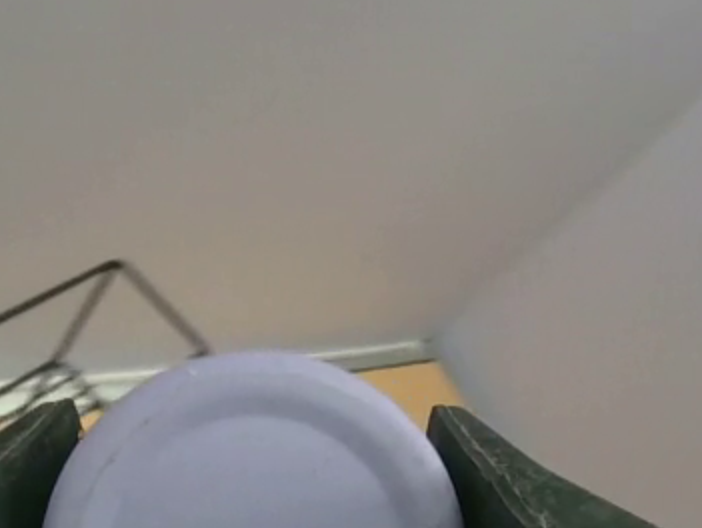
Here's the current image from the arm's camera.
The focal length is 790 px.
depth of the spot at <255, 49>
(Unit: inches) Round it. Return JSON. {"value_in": 20}
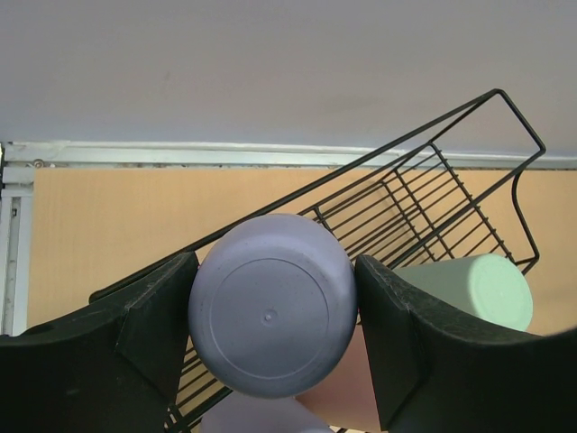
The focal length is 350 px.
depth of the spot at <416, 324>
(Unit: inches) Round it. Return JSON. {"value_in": 3}
